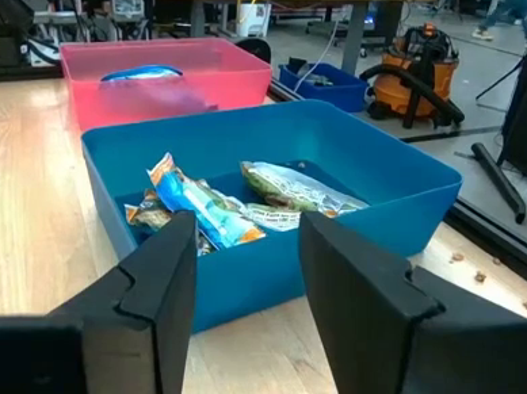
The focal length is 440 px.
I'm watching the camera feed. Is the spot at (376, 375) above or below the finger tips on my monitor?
In the image, the spot at (376, 375) is below the finger tips.

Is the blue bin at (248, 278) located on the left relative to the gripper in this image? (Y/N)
N

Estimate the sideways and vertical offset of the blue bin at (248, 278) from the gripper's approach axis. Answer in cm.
The gripper should go 1.4 centimeters right and 10.1 centimeters down.

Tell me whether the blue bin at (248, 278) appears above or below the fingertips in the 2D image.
The blue bin at (248, 278) appears below the fingertips in the 2D image.

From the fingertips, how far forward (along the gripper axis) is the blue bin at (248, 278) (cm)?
Around 11.5 centimeters forward.

